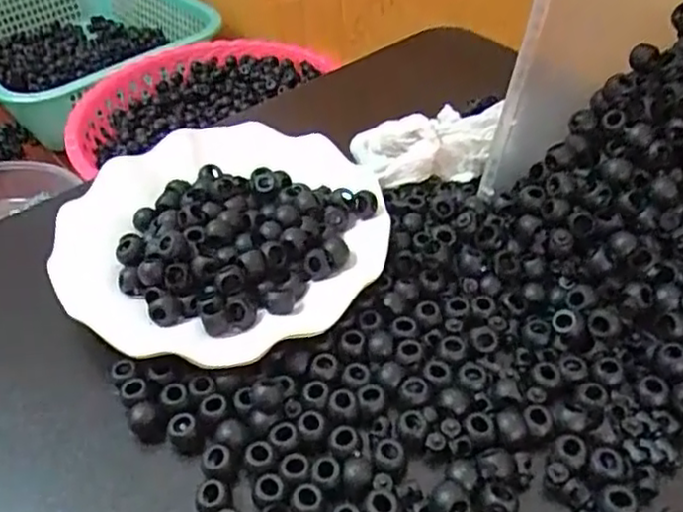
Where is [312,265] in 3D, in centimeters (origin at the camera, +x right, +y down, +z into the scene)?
(-1.5, 0.5, 35.7)

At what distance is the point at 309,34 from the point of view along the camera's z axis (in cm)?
103.7

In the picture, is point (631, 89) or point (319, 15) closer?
point (631, 89)

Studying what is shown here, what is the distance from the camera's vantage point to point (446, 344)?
0.331 meters

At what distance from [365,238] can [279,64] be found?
0.464m

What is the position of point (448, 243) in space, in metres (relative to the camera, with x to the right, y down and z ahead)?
(0.057, -0.007, 0.364)

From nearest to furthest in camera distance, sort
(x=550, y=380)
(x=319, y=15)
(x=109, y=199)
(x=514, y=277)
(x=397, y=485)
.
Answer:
1. (x=397, y=485)
2. (x=550, y=380)
3. (x=514, y=277)
4. (x=109, y=199)
5. (x=319, y=15)

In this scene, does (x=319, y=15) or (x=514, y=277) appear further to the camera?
(x=319, y=15)

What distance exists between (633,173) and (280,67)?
1.671 feet

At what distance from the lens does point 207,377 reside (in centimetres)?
31.7

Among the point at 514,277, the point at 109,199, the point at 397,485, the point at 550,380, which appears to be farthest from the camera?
the point at 109,199

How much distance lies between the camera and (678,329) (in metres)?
0.324

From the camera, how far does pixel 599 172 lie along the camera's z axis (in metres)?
0.358

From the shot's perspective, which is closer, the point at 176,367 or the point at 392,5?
the point at 176,367

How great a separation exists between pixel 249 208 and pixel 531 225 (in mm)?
154

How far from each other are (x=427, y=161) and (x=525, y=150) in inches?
2.58

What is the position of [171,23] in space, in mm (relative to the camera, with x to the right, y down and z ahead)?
(-267, -366, 1049)

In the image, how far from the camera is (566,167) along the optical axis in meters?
0.361

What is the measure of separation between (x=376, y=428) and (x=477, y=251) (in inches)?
4.42

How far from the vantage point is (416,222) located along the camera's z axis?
0.392m

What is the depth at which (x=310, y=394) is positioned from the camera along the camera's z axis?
1.023 ft

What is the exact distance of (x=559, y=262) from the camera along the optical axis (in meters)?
0.350

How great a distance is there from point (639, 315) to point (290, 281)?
0.170m
